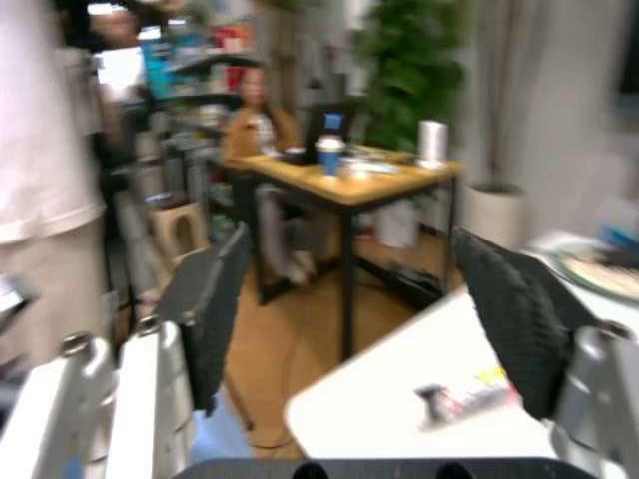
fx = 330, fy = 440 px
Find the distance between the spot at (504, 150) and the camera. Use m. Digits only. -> 2.39
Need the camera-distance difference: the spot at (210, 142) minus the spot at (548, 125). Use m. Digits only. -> 1.02
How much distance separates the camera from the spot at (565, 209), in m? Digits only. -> 2.20
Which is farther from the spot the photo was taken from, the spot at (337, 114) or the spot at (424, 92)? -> spot at (424, 92)
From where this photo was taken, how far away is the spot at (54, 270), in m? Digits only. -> 0.68
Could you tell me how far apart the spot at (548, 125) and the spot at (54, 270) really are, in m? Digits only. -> 2.74
